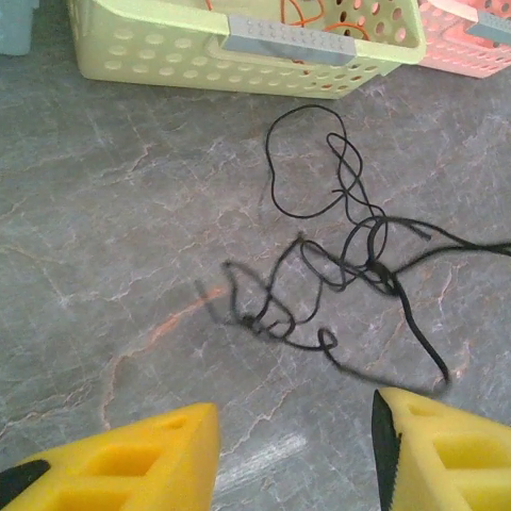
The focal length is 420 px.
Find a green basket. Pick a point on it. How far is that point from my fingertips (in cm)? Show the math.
Where the fingertips would meet: at (295, 411), depth ≈ 9.4 cm
Green basket: at (168, 48), depth ≈ 21.7 cm
Ahead = object depth - fingertip depth = 21.7 - 9.4 = 12.3 cm
Right of the fingertips ≈ -6.4 cm
Down from the fingertips ≈ -14.3 cm
Total distance = sqrt(ahead^2 + right^2 + down^2) = sqrt(12.3^2 + (-6.4)^2 + (-14.3)^2) = 19.9 cm
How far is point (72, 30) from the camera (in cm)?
22.6
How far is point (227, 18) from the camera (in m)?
0.20
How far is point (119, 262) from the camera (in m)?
0.23
